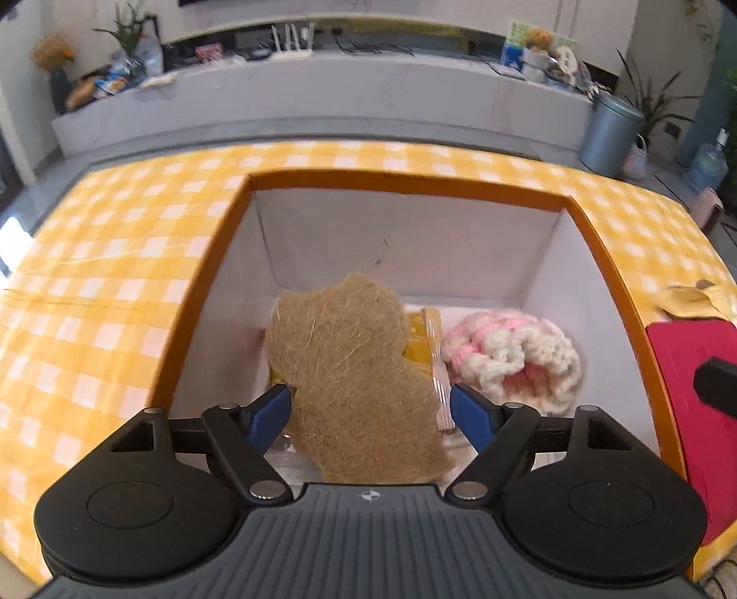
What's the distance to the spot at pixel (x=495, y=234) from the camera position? 22.5 cm
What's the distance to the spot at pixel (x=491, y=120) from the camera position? 141.7 cm
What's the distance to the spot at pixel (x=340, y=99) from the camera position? 138.2 cm
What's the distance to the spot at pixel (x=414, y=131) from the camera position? 140.1 cm
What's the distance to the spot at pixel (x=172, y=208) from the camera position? 35.7 cm
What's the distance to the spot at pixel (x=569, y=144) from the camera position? 144.1 cm
